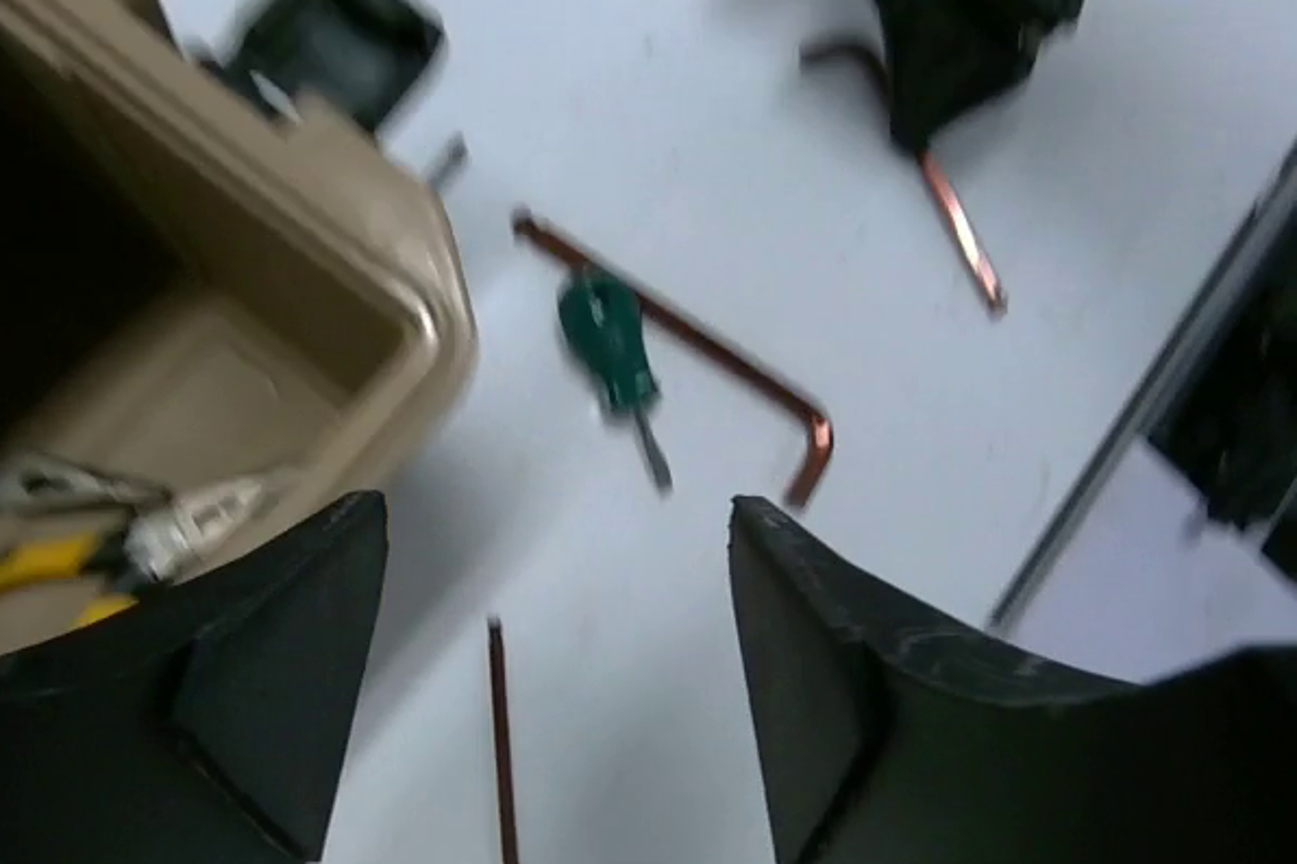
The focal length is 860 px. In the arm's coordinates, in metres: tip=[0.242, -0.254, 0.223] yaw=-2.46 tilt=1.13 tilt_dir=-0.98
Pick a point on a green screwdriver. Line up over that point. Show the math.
Green screwdriver: pixel (597, 310)
Where the gripper would land: (475, 577)
Error right in the image ≈ 0.046 m
Error up in the image ≈ 0.109 m
Image right, in the arm's axes = (cos(yaw), sin(yaw)) = (cos(-2.46), sin(-2.46)) = (-0.777, -0.630)
Image up, in the arm's axes = (-sin(yaw), cos(yaw)) = (0.630, -0.777)
Move = error right * image right + error up * image up = 0.046 * (-0.777, -0.630) + 0.109 * (0.630, -0.777) = (0.033, -0.114) m
Target = tip + move = (0.242, -0.254) + (0.033, -0.114) = (0.275, -0.368) m
Distance to move = sqrt(0.033^2 + (-0.114)^2) = 0.119 m
Lined up already (within 0.02 m)? 0.119 >= 0.02, so no
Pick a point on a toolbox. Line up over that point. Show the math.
Toolbox: pixel (173, 284)
Where the gripper would land: (475, 577)
Error right in the image ≈ -0.128 m
Error up in the image ≈ 0.115 m
Image right, in the arm's axes = (cos(yaw), sin(yaw)) = (cos(-2.46), sin(-2.46)) = (-0.777, -0.630)
Image up, in the arm's axes = (-sin(yaw), cos(yaw)) = (0.630, -0.777)
Move = error right * image right + error up * image up = -0.128 * (-0.777, -0.630) + 0.115 * (0.630, -0.777) = (0.172, -0.009) m
Target = tip + move = (0.242, -0.254) + (0.172, -0.009) = (0.414, -0.263) m
Distance to move = sqrt(0.172^2 + (-0.009)^2) = 0.172 m
Lined up already (within 0.02 m)? 0.172 >= 0.02, so no
